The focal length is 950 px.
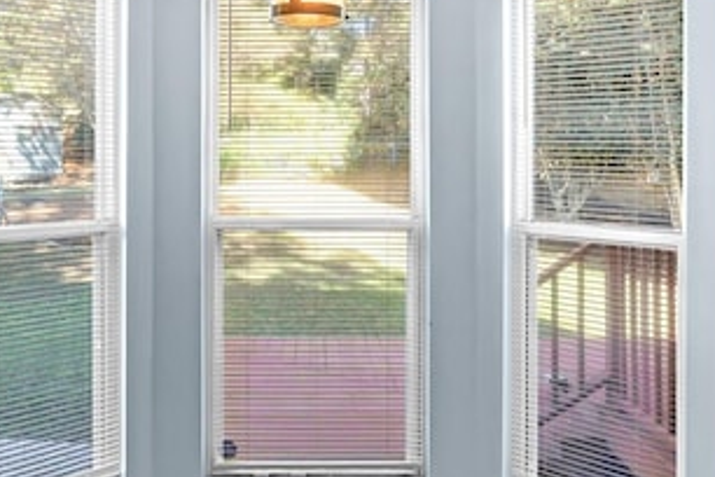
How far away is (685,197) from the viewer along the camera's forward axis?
3156 mm

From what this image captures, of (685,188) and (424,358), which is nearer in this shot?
(685,188)

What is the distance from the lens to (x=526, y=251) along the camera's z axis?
11.8 feet

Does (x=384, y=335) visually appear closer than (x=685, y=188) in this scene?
No

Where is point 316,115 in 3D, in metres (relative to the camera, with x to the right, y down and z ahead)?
(-0.16, -0.48, 3.64)

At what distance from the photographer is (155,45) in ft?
11.7

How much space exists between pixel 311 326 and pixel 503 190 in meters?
0.91

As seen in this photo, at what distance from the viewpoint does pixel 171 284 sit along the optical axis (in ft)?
11.9

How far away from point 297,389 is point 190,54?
136 centimetres

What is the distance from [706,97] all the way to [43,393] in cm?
249

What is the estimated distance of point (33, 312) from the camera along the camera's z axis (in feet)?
11.0

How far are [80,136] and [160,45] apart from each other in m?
0.48

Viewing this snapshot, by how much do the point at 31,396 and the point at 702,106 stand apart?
249 cm

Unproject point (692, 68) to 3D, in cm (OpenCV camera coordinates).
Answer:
(109, -55, 310)

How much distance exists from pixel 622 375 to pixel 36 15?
2.43 meters

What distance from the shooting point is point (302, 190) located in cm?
368

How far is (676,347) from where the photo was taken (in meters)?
3.28

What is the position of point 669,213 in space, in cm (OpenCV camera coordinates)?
(104, -9, 324)

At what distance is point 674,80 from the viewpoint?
10.4 feet

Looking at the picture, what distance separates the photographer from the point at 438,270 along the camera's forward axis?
12.1 ft
